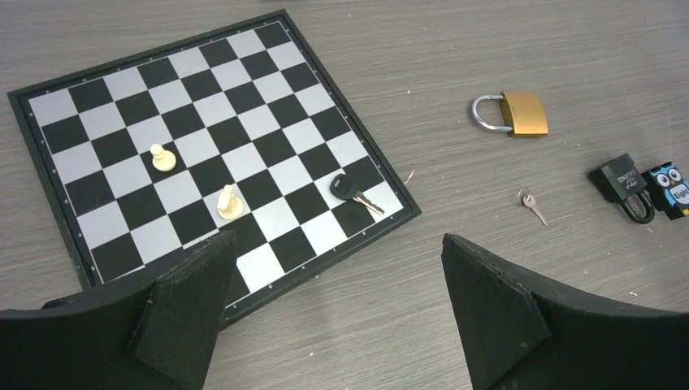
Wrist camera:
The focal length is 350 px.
Question: If a vertical line through the gripper splits the frame and I delete the piece holding the black padlock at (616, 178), is it the left or right piece that gets deleted?
Answer: right

Question: Sliding the key at (345, 191) straight sideways in the image until it meets the black padlock, which direction would it travel: right or left?
Answer: right

